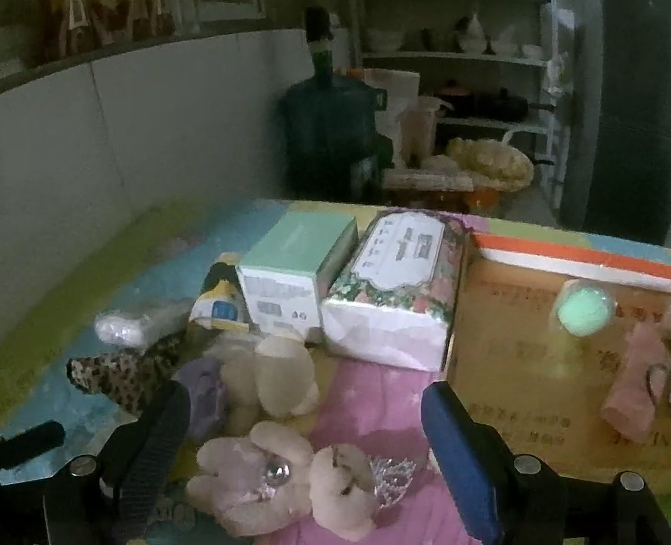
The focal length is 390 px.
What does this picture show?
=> A robot gripper is over a colorful surface holding plush toys, boxes and a cardboard tray, with a large water bottle and kitchen shelves in the background.
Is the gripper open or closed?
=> The gripper is open, with its two fingers spread apart.
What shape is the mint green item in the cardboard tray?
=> It is round, like a ball.
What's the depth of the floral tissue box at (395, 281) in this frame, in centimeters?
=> 25.5 centimeters.
